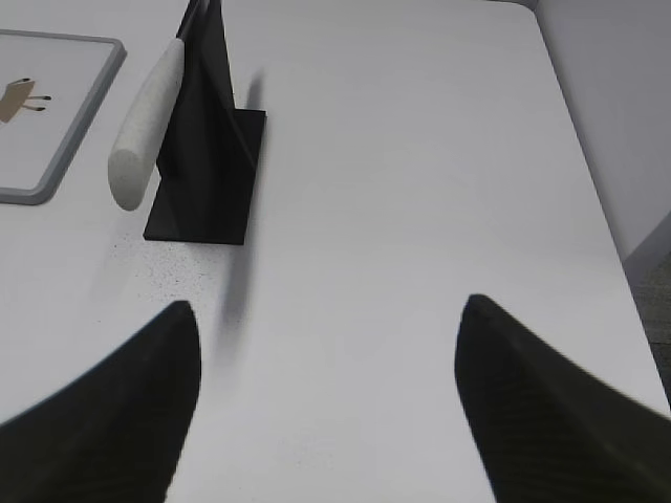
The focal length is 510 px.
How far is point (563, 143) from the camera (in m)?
0.497
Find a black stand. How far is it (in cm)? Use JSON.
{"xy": [208, 156], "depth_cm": 39.5}
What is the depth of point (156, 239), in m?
0.411
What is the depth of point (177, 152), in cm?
33.3
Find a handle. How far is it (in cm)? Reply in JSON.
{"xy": [138, 141], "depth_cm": 26.8}
